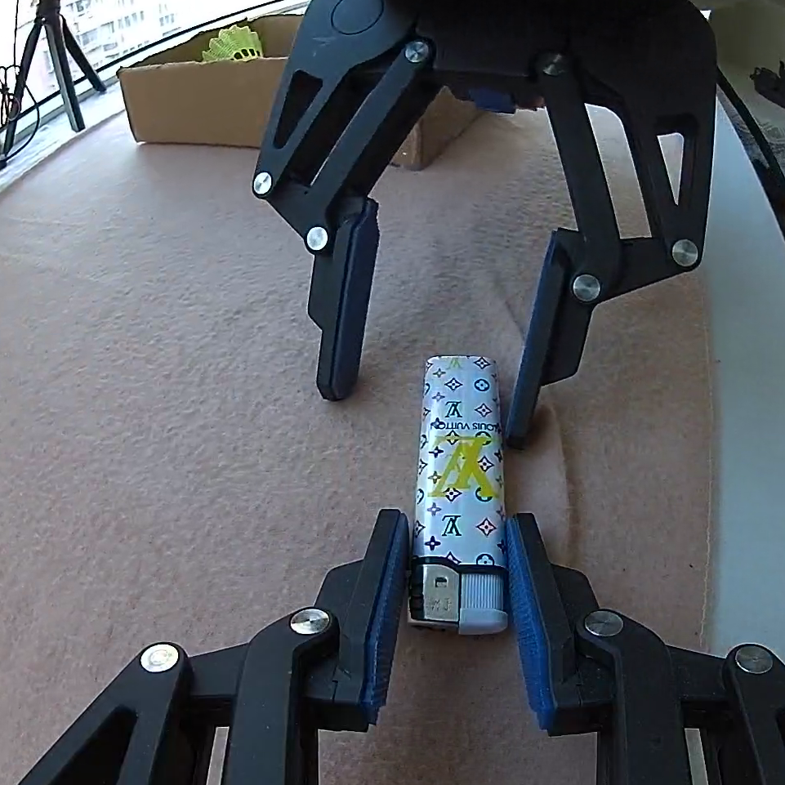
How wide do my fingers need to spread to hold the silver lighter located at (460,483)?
0.9 in
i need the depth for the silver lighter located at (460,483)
5.1 in
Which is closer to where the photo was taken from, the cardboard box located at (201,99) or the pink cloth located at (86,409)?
the pink cloth
